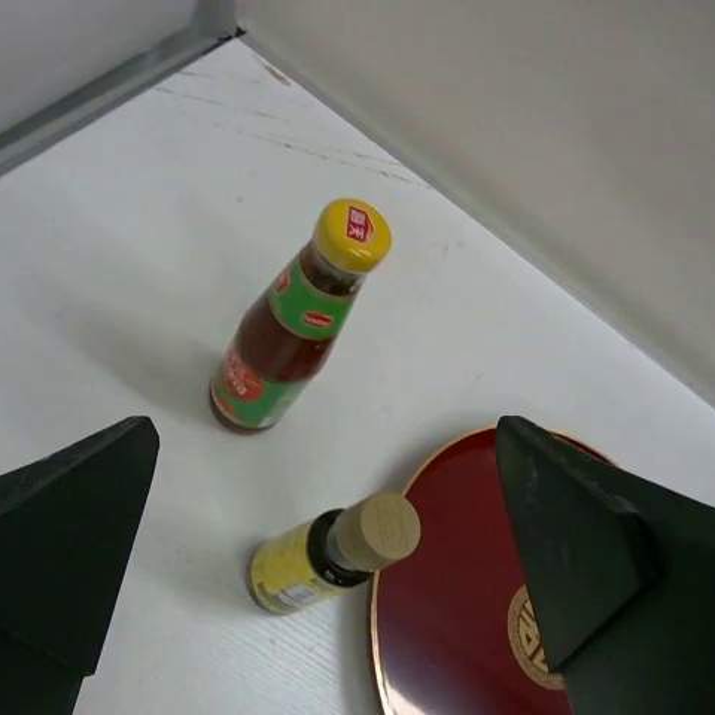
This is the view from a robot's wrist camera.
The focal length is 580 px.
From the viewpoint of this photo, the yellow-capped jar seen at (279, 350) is 12 inches away.
